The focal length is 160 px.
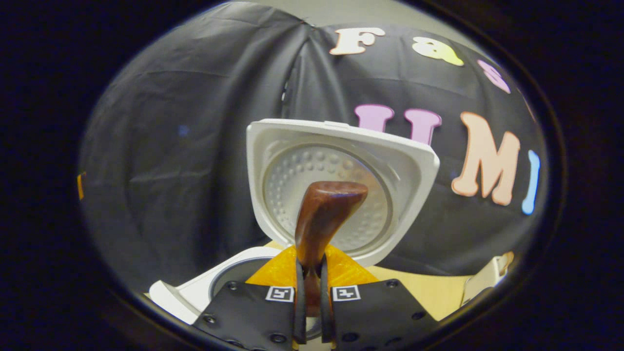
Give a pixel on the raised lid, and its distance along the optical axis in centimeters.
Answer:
[409,165], 12.8 centimeters

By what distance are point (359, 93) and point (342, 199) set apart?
1.909ft

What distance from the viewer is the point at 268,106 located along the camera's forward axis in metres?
0.560

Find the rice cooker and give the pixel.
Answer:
[195, 292]

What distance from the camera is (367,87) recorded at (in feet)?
1.521

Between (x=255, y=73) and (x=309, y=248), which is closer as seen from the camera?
(x=309, y=248)

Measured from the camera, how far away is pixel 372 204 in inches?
6.21

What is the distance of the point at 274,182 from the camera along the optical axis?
0.206 m

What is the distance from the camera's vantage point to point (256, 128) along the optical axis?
0.172 metres

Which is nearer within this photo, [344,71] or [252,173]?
[252,173]

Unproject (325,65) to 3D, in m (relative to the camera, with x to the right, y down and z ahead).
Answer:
(0.053, -0.507, 0.457)

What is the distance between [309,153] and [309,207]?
107mm

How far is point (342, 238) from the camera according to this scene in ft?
0.619

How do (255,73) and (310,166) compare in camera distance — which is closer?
(310,166)

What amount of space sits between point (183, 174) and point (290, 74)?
0.667 m

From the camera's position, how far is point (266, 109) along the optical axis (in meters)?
0.566

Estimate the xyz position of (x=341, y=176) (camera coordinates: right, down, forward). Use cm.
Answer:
(3.1, -0.4, 16.6)

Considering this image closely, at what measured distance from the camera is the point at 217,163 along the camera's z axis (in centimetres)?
63.8

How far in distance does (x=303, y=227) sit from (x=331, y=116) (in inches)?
22.05

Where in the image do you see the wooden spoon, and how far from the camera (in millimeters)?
[324,214], 74 millimeters
